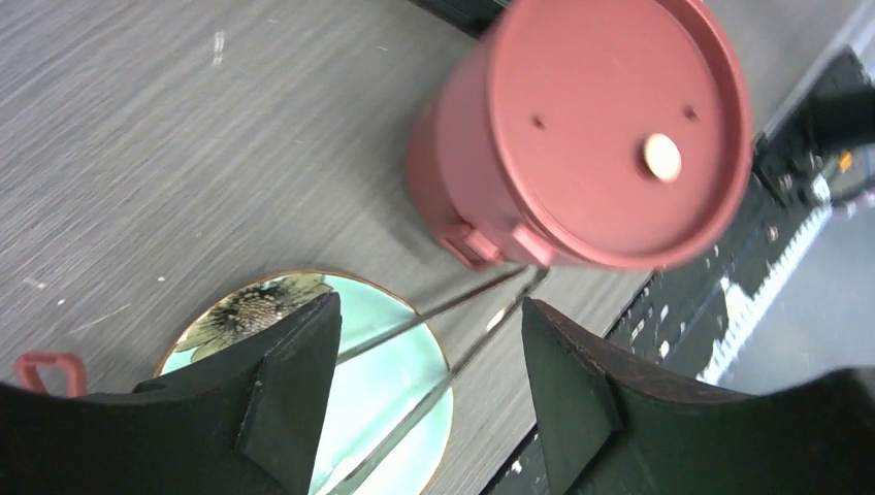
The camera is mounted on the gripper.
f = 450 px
Query: In an unmirrored copy of the camera image, which side of the red lid at pixel (615, 72) would the red side clip at pixel (34, 360) appear on: right or left?
1. right
2. left
Result: 2
Query: Drawing a vertical line through the red lid at pixel (615, 72), how many of the red side clip at pixel (34, 360) and the red lid at pixel (615, 72) lie strictly to its right in the picture: none or one?
1. one
2. none
Result: 2
Query: Using the usual image convention with the origin at the top-left corner, which has a smaller row index: the red lid at pixel (615, 72) or the red side clip at pixel (34, 360)?
1. the red side clip
2. the red lid
Result: 2
